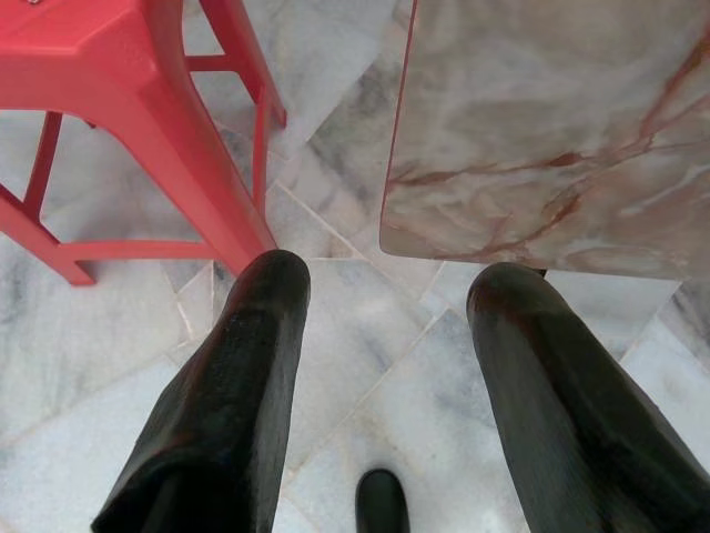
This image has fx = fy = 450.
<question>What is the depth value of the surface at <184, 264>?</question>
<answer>72.8 cm</answer>
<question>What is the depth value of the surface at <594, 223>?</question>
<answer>37.4 cm</answer>
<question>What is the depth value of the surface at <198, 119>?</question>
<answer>40.4 cm</answer>
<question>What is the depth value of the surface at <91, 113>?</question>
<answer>34.3 cm</answer>
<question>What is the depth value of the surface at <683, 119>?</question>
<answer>25.1 cm</answer>
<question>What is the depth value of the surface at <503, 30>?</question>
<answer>20.8 cm</answer>
